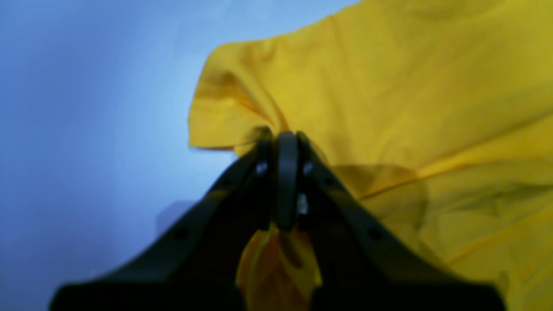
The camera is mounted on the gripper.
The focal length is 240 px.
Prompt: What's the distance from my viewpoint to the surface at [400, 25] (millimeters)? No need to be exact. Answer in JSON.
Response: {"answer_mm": 126}

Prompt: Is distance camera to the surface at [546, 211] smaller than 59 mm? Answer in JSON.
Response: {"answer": false}

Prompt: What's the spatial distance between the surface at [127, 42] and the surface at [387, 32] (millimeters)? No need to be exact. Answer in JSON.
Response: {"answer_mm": 146}

